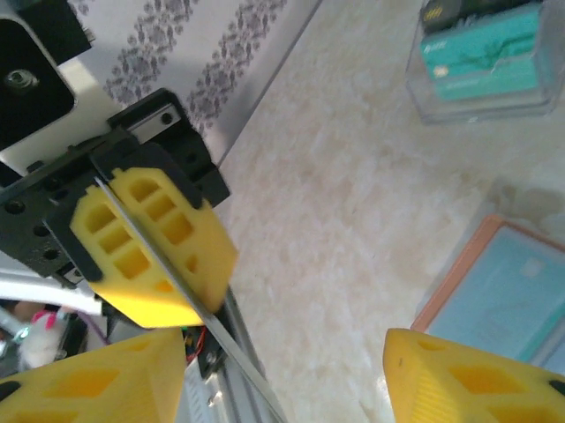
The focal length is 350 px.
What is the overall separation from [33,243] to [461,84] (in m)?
0.317

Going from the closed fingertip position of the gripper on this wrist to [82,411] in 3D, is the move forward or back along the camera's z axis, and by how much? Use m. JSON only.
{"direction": "back", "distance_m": 0.038}

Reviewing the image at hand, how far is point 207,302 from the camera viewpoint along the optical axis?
4.82 inches

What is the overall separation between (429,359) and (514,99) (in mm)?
267

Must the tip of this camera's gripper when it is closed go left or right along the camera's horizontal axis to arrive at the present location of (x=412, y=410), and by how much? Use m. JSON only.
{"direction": "right", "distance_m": 0.028}

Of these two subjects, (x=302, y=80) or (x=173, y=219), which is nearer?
(x=173, y=219)

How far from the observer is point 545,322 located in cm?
19.5

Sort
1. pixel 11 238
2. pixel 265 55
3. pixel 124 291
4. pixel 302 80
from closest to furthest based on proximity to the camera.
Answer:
pixel 124 291 < pixel 11 238 < pixel 302 80 < pixel 265 55

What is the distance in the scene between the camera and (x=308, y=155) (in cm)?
46.1

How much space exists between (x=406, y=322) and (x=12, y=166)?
0.266 metres

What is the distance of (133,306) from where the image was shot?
0.121 metres

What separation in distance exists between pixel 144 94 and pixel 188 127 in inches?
20.90

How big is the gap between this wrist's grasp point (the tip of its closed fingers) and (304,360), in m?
0.263

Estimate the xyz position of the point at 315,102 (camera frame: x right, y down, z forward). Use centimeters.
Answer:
(4.7, -16.2, 49.8)

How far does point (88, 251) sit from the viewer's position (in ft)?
0.406

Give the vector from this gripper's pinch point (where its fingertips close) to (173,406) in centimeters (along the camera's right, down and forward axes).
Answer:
(-2.8, 1.2, -0.8)

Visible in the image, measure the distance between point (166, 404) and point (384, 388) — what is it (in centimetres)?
22.7

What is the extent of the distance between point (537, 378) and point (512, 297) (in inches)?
6.97

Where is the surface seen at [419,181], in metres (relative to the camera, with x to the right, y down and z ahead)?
(0.122, -0.030, 0.309)

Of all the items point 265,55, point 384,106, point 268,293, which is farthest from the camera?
point 265,55

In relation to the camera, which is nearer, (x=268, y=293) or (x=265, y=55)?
(x=268, y=293)

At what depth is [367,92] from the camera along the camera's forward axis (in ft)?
1.357

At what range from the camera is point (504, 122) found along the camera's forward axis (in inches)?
10.52

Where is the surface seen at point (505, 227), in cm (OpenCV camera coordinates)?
(15.0, 0.9, 23.2)

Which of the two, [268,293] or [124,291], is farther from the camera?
[268,293]

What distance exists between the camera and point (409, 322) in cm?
26.7

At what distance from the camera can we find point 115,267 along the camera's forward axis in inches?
4.78
